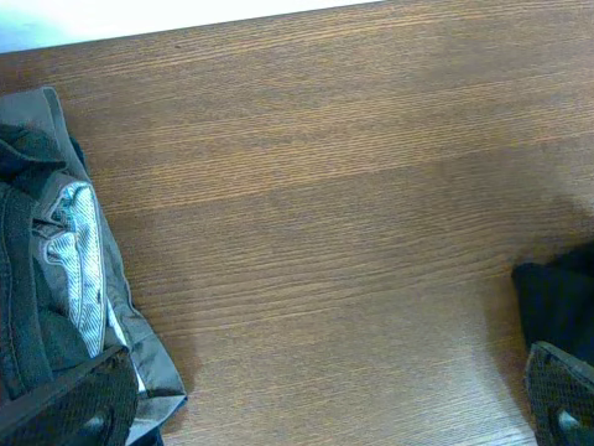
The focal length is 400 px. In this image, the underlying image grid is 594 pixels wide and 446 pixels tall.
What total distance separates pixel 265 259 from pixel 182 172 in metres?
0.098

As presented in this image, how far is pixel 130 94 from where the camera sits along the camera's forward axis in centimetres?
34.6

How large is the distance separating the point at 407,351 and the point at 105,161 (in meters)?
0.292

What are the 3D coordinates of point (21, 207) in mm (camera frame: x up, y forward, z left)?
(10, 267, 172)

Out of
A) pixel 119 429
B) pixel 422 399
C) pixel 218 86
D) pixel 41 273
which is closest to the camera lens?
pixel 119 429

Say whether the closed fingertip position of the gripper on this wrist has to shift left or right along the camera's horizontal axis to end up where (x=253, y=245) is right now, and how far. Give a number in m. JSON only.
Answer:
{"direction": "left", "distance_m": 0.043}

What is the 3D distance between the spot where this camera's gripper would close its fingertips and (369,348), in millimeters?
245

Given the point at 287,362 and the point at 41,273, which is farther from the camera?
the point at 287,362

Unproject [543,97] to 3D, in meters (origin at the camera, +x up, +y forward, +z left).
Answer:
(0.113, 0.338, -0.221)

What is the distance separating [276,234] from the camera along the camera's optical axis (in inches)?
13.13

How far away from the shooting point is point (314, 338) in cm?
32.6

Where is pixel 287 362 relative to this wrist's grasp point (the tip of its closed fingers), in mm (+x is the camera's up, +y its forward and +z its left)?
(-78, 230, 15)

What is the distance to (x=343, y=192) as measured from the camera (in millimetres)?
335

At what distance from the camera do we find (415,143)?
0.337 meters

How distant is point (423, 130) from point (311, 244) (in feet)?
0.452

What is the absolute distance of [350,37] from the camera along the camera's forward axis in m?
0.346

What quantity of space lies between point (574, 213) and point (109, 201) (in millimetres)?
394

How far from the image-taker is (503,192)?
1.089ft

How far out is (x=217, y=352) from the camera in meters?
0.327

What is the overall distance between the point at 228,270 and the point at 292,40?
0.203m

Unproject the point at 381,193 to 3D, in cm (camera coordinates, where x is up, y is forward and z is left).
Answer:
(2.5, 33.4, -7.2)

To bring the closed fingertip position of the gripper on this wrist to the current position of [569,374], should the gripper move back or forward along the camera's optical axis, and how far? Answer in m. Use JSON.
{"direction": "back", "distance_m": 0.021}

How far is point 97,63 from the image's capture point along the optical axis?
1.143 ft

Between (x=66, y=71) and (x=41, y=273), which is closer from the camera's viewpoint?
(x=41, y=273)

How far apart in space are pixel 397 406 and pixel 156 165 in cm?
27.9

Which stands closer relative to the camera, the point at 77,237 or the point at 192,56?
the point at 77,237

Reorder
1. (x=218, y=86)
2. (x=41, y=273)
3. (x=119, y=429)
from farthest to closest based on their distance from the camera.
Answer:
1. (x=218, y=86)
2. (x=41, y=273)
3. (x=119, y=429)
